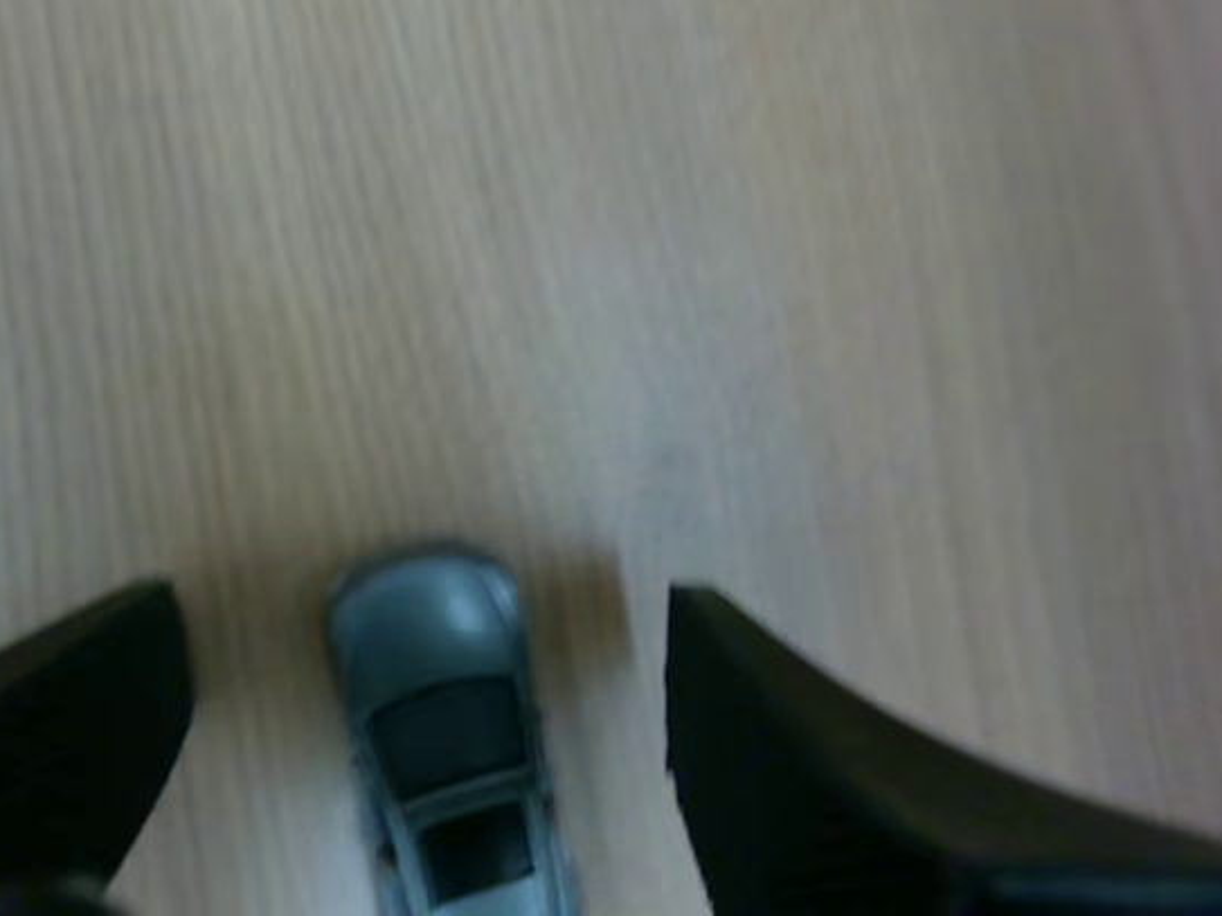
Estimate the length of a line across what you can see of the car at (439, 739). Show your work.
Actual span ≈ 2.3 cm
Endpoints: (355, 756), (538, 721)
Apparent span = √((538 − 355)² + (756 − 721)²) = 186 px
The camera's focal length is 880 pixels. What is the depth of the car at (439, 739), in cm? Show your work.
Distance = focal length × actual span / apparent span = 880 × 2.3 / 186 = 10.9 cm
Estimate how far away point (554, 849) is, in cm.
10.9
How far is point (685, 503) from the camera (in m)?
0.14
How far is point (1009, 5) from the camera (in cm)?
15.1
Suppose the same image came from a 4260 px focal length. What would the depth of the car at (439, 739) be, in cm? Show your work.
Distance = focal length × actual span / apparent span = 4260 × 2.3 / 186 = 52.7 cm
